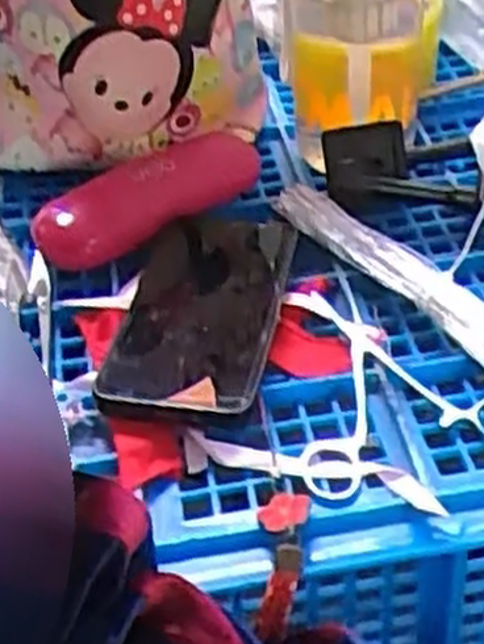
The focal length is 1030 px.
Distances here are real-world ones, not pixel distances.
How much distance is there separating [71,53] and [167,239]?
14.5cm

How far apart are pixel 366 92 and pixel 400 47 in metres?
0.035

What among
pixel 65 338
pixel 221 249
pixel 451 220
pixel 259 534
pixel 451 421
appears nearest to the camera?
pixel 259 534

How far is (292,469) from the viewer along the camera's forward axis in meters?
0.472

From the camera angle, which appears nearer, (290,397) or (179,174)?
(290,397)

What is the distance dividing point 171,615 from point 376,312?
0.259 meters

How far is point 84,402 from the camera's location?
49.8 cm

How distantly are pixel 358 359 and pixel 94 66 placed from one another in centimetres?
22.8

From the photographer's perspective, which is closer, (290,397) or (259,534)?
(259,534)

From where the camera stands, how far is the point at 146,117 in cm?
61.8

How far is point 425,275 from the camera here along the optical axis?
55.3cm

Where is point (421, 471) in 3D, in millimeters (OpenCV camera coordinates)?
(82, 68, 470)

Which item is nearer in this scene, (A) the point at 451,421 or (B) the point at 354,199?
(A) the point at 451,421

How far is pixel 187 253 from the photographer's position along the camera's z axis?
68.7cm

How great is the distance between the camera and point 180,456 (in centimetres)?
48.2

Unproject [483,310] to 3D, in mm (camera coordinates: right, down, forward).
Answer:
(121, -6, 517)

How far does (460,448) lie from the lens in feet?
1.576

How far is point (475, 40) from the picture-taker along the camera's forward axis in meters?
0.701

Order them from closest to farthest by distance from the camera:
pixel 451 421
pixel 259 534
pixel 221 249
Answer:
pixel 259 534 < pixel 451 421 < pixel 221 249

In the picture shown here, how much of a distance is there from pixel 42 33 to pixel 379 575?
1.159 ft

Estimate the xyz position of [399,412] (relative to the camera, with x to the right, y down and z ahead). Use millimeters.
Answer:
(76, 44, 499)

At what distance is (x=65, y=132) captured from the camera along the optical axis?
630mm

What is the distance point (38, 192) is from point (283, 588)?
31.4cm
